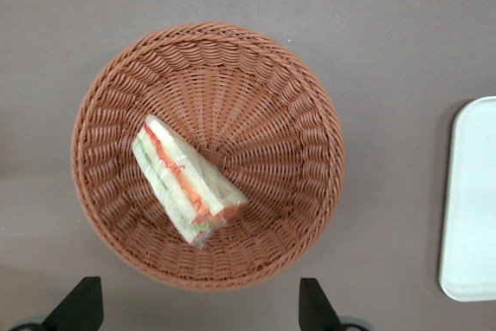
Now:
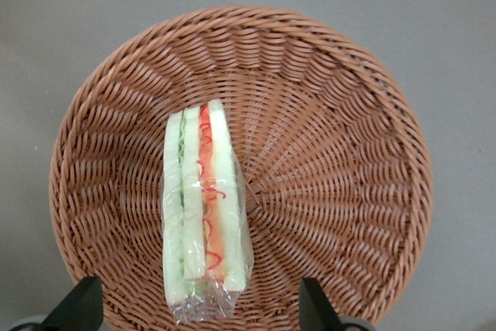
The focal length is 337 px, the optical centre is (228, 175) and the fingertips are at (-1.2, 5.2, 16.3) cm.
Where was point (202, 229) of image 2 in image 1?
[183, 193]
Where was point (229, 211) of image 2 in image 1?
[190, 172]
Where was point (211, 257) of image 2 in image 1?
[196, 204]
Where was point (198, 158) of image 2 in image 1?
[158, 156]
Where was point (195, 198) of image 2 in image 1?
[170, 179]
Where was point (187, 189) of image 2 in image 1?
[163, 177]
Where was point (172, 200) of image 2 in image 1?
[159, 190]
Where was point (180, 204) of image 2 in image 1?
[165, 189]
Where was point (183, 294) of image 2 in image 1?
[193, 233]
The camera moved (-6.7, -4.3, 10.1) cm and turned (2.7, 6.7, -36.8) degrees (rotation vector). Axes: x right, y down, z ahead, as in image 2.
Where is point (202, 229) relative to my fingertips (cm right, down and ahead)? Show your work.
In image 1: (183, 193)
Lens distortion: small
With the camera's turn undone = (183, 193) rotated by (-2.7, -6.7, 36.8) degrees = (138, 165)
Disparity in x = 138 - 202 = -64 px
Pixels from centre = 138 - 228 = -90 px
Depth = (focal length · move right - pixels from centre · move ahead) / disparity = (337 · (-6.7) - (-90) · 10.1) / (-64) = (-2257.9 - (-909)) / (-64) = -1348.9 / (-64) = 21.1 cm
Right of the camera = (x - centre x) · depth / focal length = (202 - 228) · 21.1 / 337 = -1.6 cm
Down from the camera = (y - centre y) · depth / focal length = (229 - 175) · 21.1 / 337 = 3.4 cm
Offset = (right, down, depth) - fingertips = (-1.6, 3.4, 21.1) - (-1.2, 5.2, 16.3) = (-0.4, -1.8, 4.8) cm
Between the fingers? no
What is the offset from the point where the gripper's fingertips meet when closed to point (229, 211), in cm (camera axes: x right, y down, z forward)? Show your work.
In image 1: (190, 172)
Lens distortion: small
With the camera's turn undone = (190, 172) rotated by (-2.7, -6.7, 36.8) degrees = (157, 152)
Disparity in x = 157 - 229 = -72 px
Pixels from centre = 157 - 228 = -71 px
Depth = (focal length · move right - pixels from centre · move ahead) / disparity = (337 · (-6.7) - (-71) · 10.1) / (-72) = (-2257.9 - (-717.1)) / (-72) = -1540.8 / (-72) = 21.4 cm
Right of the camera = (x - centre x) · depth / focal length = (229 - 228) · 21.4 / 337 = 0.1 cm
Down from the camera = (y - centre y) · depth / focal length = (211 - 175) · 21.4 / 337 = 2.3 cm
Offset = (right, down, depth) - fingertips = (0.1, 2.3, 21.4) - (-1.2, 5.2, 16.3) = (1.3, -2.9, 5.1) cm
Between the fingers? no
